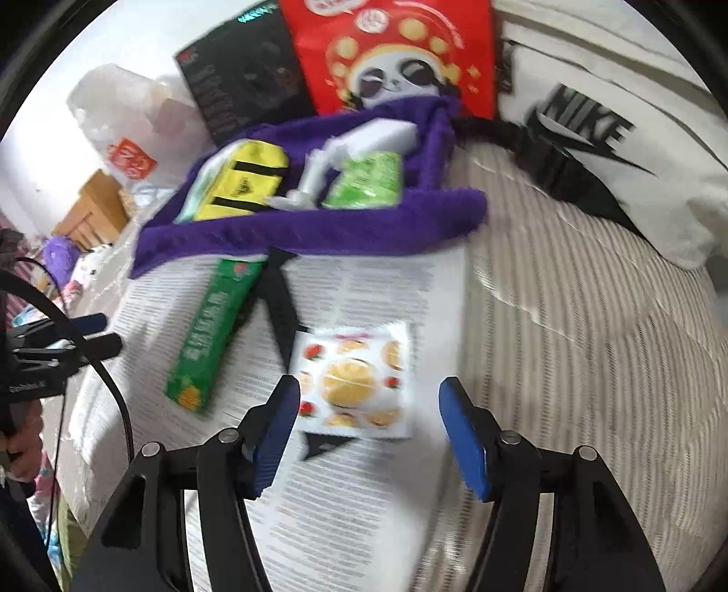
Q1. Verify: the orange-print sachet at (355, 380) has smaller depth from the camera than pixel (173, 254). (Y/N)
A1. Y

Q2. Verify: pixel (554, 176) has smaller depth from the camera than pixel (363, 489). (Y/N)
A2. N

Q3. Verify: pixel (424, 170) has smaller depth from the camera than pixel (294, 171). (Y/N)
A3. Y

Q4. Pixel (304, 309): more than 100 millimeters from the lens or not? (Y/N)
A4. Y

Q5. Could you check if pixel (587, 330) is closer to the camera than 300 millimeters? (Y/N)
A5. Y

